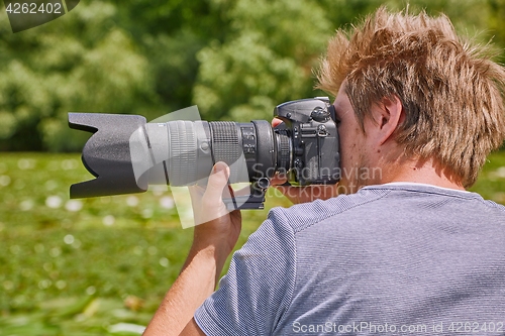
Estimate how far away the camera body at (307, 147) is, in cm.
207.1
